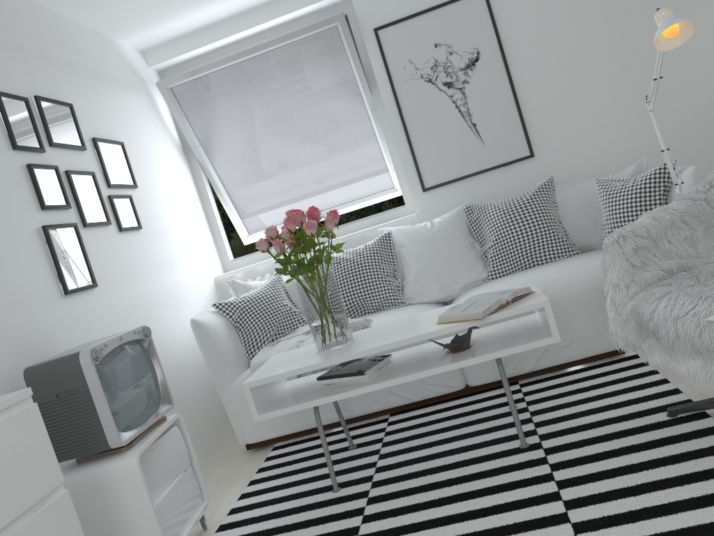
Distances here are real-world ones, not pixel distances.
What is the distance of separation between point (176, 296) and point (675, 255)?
8.50ft

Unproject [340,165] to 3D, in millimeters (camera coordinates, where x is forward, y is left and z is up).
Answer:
(4412, 117, 729)

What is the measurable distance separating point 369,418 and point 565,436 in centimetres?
111

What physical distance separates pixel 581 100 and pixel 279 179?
2.08m

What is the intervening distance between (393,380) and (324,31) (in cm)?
248

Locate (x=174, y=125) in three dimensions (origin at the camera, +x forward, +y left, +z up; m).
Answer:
(4.28, 1.26, 0.99)

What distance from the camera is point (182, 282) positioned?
3702 mm

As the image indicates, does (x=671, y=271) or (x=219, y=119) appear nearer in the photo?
(x=671, y=271)

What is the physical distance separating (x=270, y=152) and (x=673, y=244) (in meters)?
2.86

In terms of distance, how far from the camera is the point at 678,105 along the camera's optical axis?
3.70m

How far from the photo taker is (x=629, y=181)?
3.06 meters

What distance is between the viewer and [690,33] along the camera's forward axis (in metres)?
2.15

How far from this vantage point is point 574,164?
12.6 feet

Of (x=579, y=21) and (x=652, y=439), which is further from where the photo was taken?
(x=579, y=21)

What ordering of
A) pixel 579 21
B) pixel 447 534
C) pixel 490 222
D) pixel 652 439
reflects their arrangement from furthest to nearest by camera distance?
pixel 579 21 > pixel 490 222 > pixel 652 439 > pixel 447 534

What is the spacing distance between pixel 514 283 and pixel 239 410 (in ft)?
5.06

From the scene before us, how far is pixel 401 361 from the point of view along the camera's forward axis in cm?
256

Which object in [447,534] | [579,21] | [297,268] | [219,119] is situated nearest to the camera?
[447,534]

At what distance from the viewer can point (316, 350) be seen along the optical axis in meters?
2.63

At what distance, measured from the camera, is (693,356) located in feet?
6.09

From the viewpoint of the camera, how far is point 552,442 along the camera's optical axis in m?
2.26

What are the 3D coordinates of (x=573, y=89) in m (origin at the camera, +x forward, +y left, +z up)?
(3.78, -1.32, 1.09)

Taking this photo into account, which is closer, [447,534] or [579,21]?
[447,534]
